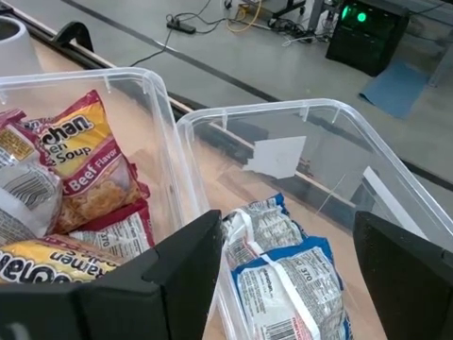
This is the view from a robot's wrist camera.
the packet at (8, 188) L/R of the fingertips = left
the packet at (8, 188) depth along approach from the jaw tips = 9 cm
